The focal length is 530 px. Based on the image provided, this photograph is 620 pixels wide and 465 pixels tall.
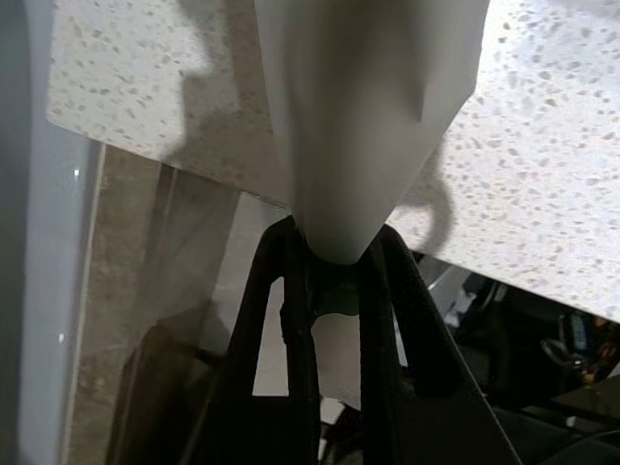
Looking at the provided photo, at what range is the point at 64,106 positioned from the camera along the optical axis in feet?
0.866

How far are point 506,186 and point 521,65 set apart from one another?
0.053m

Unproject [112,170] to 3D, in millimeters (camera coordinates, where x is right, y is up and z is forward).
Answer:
(-217, 67, 567)

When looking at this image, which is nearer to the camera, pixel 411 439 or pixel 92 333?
pixel 411 439

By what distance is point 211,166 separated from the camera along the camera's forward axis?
26.8cm

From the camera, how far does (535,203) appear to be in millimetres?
254

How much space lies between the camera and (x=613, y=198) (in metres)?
0.248

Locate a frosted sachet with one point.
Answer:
(366, 85)

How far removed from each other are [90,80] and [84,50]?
14 millimetres

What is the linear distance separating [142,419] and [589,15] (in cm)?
92.9

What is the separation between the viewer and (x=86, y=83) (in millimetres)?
258

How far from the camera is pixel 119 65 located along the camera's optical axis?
0.829 feet

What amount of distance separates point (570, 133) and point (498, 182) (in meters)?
0.036

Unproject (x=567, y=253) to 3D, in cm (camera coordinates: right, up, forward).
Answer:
(12.4, -1.1, 26.3)

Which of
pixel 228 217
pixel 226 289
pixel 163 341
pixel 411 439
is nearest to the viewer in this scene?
pixel 411 439

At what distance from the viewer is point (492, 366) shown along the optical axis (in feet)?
3.348

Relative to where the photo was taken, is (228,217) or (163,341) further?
(228,217)

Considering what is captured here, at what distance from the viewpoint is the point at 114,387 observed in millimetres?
702
